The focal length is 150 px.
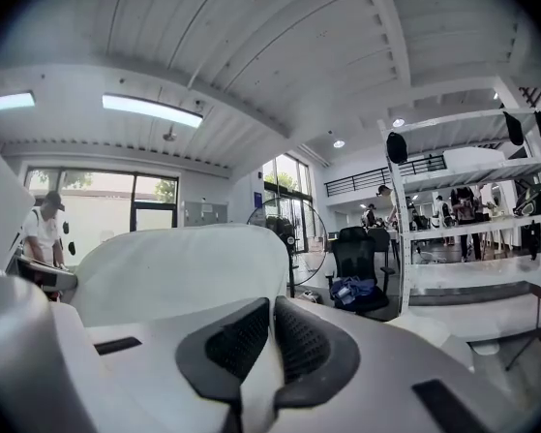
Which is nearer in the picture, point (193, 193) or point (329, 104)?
point (329, 104)

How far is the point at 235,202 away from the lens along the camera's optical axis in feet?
13.545

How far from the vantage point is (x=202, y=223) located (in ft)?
9.565

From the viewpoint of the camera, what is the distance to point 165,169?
9.559ft

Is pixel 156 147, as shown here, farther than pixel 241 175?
No

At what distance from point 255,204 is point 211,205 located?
1766mm

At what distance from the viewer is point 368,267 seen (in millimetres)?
1571

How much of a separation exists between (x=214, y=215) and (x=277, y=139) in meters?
2.072

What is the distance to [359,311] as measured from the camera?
1.134m

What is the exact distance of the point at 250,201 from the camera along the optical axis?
4.514 metres

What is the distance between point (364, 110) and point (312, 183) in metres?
5.338

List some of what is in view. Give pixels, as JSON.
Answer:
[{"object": "cushion", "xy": [183, 270]}]

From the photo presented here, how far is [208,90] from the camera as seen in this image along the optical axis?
4.845 ft

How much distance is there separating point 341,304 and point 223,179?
151.96 inches

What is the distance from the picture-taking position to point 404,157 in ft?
3.064

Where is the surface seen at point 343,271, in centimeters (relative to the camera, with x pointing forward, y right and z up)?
(171.0, 93.9, -71.3)

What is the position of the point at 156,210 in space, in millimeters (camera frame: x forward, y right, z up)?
(2921, -2635, 150)

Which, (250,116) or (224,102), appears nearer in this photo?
(224,102)
